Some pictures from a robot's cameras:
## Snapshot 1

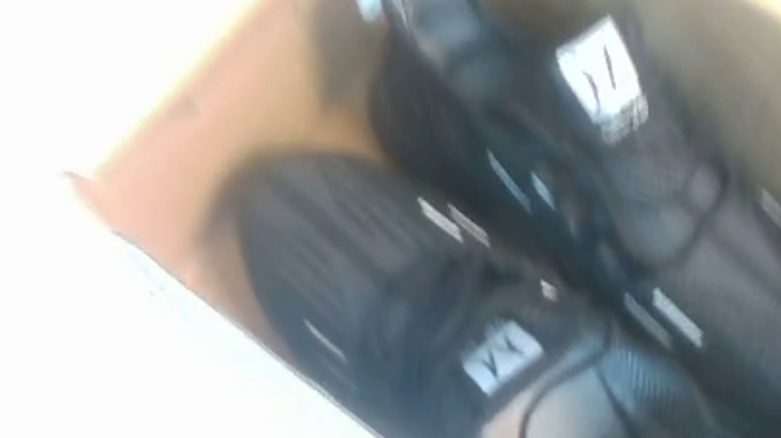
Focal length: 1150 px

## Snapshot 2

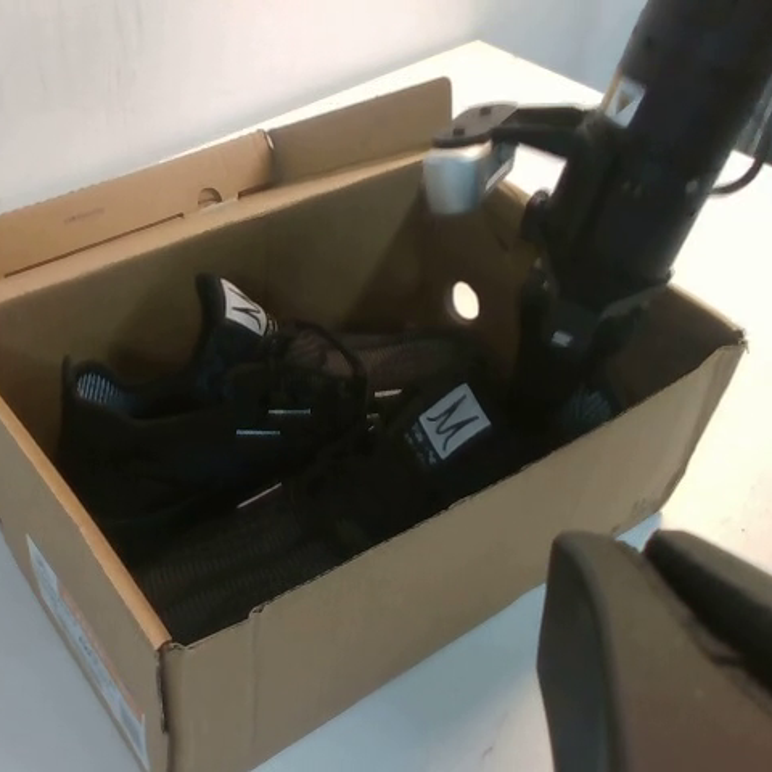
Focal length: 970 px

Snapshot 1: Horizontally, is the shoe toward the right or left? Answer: right
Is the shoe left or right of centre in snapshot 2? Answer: left
